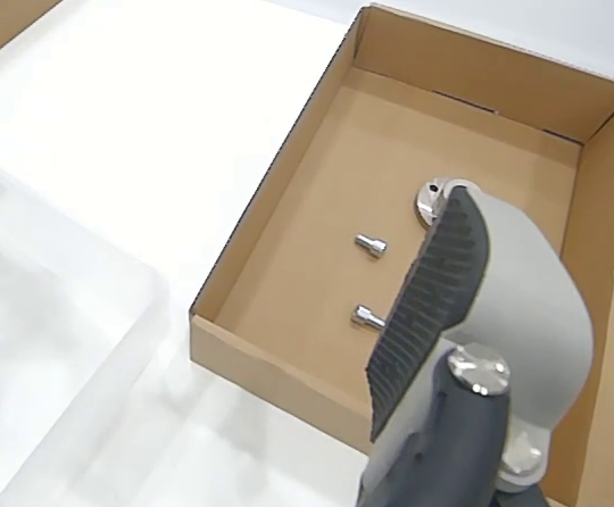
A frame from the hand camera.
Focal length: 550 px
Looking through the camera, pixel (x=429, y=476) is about 3.0 in away.
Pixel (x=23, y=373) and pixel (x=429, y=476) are 12.8 in apart.
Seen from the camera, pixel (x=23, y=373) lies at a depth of 13.1 in.
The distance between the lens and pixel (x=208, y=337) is 12.2 in.
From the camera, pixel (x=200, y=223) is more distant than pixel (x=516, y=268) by 11.9 in.
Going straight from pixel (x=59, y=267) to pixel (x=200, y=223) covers 4.1 in.
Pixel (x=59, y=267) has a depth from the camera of 14.3 in.
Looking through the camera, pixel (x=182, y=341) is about 14.0 in away.
